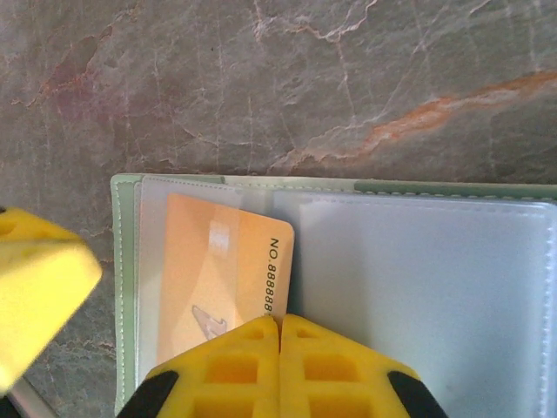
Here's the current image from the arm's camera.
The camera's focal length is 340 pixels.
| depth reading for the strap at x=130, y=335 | Not in frame. |
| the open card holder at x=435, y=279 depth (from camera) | 72 millimetres. |
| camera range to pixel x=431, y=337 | 74 millimetres. |
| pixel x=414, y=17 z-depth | 77 millimetres. |
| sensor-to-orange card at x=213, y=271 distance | 106 millimetres. |
